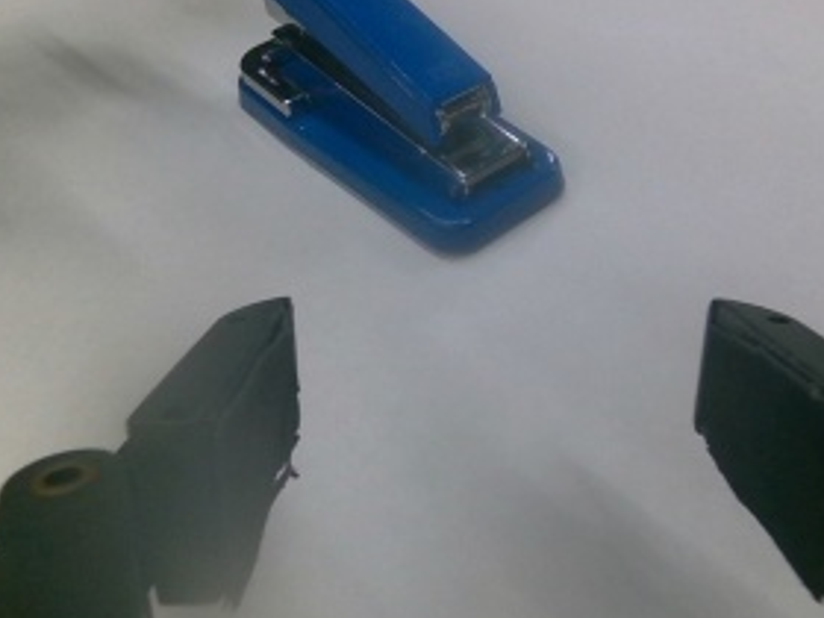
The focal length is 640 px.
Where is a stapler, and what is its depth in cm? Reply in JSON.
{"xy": [398, 95], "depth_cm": 18.1}
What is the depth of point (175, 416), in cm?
6.6
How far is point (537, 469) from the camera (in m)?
0.138
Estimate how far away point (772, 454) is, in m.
0.079
